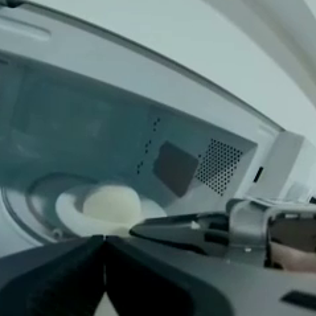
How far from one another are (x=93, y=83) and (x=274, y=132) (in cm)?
23.5

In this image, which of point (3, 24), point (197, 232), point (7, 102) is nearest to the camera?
point (3, 24)

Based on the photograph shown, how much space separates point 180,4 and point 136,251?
584mm

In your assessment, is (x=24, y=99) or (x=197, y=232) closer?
(x=197, y=232)

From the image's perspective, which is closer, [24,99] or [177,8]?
[24,99]

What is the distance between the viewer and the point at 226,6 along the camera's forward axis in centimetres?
52.8

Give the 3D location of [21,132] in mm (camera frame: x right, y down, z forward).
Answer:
(-253, -45, 315)

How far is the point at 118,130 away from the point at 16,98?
0.217 m

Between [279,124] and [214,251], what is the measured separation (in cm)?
18.0

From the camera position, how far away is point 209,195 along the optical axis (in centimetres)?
29.2

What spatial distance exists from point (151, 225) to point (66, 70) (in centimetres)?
16.0

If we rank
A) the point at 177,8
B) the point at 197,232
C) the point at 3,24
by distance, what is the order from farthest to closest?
the point at 177,8 > the point at 197,232 > the point at 3,24

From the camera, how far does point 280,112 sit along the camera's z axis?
854 mm

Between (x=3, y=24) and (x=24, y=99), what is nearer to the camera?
(x=3, y=24)

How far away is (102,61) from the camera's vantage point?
4.69 inches

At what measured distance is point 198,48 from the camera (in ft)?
1.734

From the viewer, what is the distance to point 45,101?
32.3 centimetres

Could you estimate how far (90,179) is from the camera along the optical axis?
383 millimetres

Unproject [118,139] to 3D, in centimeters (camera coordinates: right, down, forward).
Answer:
(-8.5, -4.0, 42.7)

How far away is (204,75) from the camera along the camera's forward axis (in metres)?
0.162

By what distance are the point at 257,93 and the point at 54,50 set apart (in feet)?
2.557

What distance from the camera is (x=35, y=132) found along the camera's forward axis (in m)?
0.329

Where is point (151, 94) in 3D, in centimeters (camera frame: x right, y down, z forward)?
(-0.4, -4.8, 14.8)
